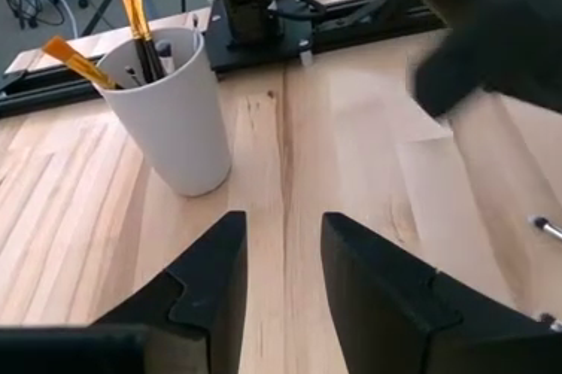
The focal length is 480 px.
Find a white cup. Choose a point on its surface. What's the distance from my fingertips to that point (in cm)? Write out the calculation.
Where the fingertips would meet: at (287, 237), depth ~ 11.0 cm
White cup: at (175, 106), depth ~ 33.9 cm
Ahead = object depth - fingertip depth = 33.9 - 11.0 = 22.9 cm
Right of the fingertips ~ -5.7 cm
Down from the fingertips ~ -5.2 cm
Total distance = sqrt(ahead**2 + right**2 + down**2) = sqrt(22.9**2 + (-5.7)**2 + (-5.2)**2) = 24.2 cm
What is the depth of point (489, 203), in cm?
32.6
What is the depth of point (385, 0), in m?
0.490
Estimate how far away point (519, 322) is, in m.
0.060
